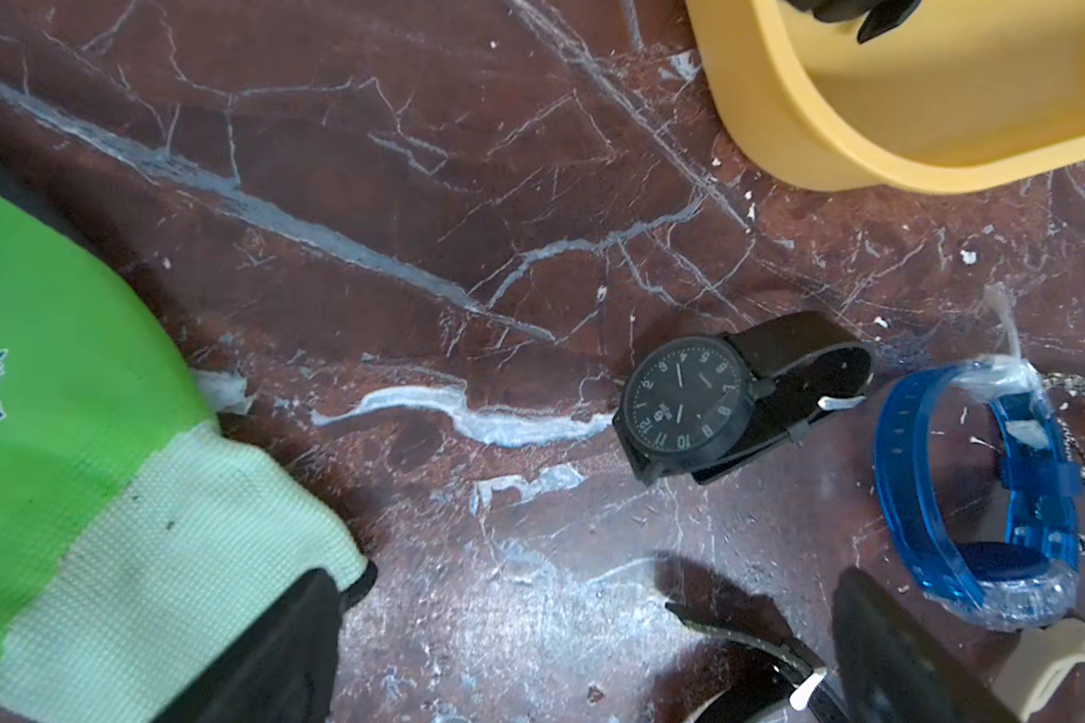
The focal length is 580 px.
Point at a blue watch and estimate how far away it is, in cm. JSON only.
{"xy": [1007, 584], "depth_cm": 17.3}
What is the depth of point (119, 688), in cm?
14.9
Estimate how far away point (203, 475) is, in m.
0.159
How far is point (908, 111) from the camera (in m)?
0.205
